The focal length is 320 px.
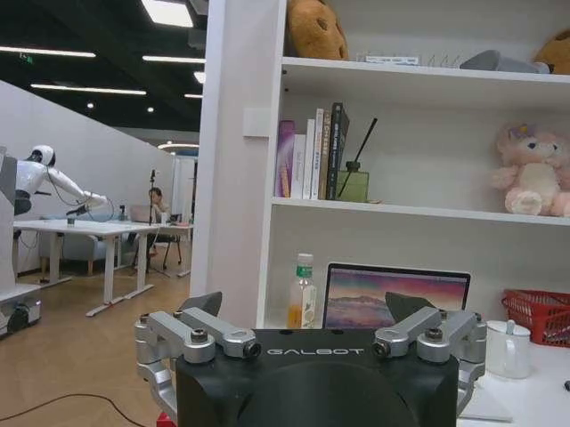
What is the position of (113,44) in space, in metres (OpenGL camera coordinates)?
(-2.166, 2.202, -4.222)

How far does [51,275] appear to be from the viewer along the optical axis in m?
3.281

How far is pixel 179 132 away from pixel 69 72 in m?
1.799

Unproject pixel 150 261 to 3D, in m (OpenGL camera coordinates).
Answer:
(-1.862, -0.766, -4.736)

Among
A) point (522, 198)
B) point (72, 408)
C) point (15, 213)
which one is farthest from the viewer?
point (15, 213)

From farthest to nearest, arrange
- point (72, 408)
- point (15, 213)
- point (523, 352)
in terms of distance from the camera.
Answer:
1. point (15, 213)
2. point (72, 408)
3. point (523, 352)

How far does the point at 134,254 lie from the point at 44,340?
2465mm

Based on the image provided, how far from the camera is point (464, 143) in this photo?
948mm

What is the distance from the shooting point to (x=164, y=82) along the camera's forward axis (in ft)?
16.397

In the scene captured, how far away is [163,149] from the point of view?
5240mm

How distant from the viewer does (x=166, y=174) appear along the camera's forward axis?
502.4 centimetres

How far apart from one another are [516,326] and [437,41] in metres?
0.790

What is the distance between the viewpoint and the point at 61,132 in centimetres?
366.5

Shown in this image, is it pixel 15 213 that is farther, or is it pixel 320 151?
pixel 15 213

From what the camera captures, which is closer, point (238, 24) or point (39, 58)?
point (238, 24)

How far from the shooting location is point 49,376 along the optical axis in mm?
1736

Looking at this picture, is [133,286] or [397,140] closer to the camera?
[397,140]

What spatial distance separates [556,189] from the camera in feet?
2.685

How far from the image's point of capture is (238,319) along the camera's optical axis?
3.261 feet

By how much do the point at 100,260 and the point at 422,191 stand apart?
162.20 inches

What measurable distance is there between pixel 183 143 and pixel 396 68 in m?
4.632

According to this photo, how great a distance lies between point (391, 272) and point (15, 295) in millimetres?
2541

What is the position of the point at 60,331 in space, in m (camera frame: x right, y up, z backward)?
(-1.552, -0.869, -2.278)
